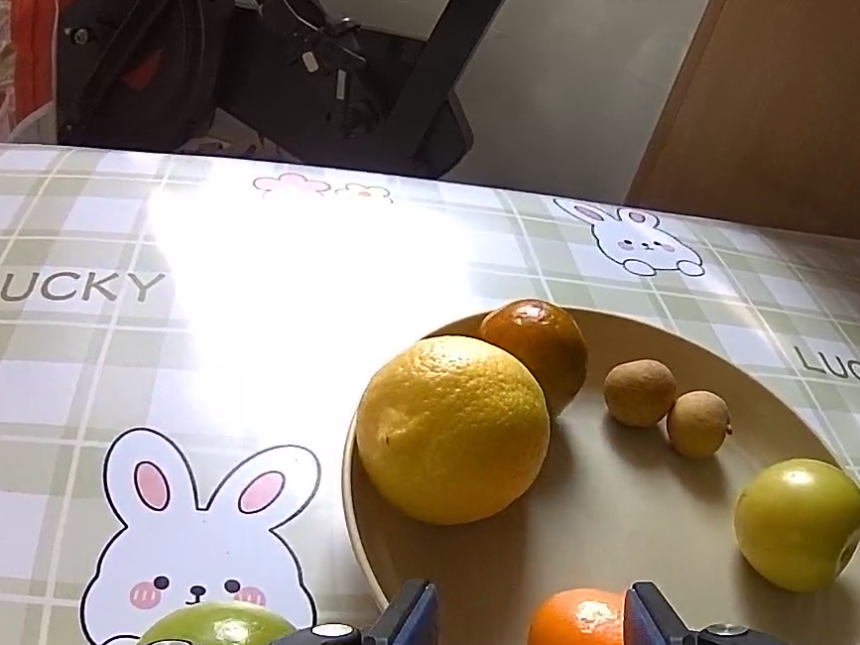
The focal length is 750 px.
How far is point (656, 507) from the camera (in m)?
0.268
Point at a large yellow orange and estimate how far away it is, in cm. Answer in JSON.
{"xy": [450, 421], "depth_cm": 19.7}
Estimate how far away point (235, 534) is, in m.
0.214
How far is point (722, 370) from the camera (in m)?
0.304
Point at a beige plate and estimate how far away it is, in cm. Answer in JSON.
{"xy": [616, 511], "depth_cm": 26.1}
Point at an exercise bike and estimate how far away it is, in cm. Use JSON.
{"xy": [158, 45], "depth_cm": 91.2}
